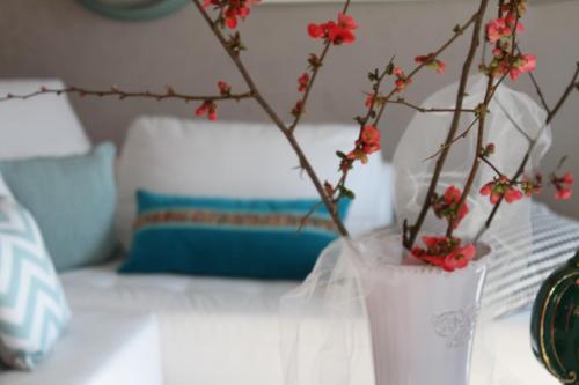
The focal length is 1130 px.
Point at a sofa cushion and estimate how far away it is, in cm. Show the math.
Position in the image: (243, 165)
Edges: (121, 158), (389, 177)
Span in pixels = √((389 − 121)² + (177 − 158)²) = 269 px
Real span ≈ 66.2 cm
Depth = focal length × real span / span in pixels = 1130 × 66.2 / 269 = 278.1 cm
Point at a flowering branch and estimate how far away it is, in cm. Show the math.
Position in the image: (488, 101)
Edges: (451, 237), (515, 4)
Span in pixels = √((515 − 451)² + (237 − 4)²) = 242 px
Real span ≈ 30.4 cm
Depth = focal length × real span / span in pixels = 1130 × 30.4 / 242 = 142.0 cm
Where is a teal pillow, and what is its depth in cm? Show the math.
Position in the image: (227, 237)
Edges: (134, 237), (336, 235)
Span in pixels = √((336 − 134)² + (237 − 235)²) = 202 px
Real span ≈ 46.5 cm
Depth = focal length × real span / span in pixels = 1130 × 46.5 / 202 = 260.1 cm
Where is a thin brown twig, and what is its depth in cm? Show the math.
Position in the image: (426, 109)
Edges: (388, 102), (474, 112)
Span in pixels = √((474 − 388)² + (112 − 102)²) = 87 px
Real span ≈ 11.2 cm
Depth = focal length × real span / span in pixels = 1130 × 11.2 / 87 = 145.5 cm
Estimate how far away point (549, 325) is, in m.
1.478
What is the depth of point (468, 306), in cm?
147.7
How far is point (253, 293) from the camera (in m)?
2.510
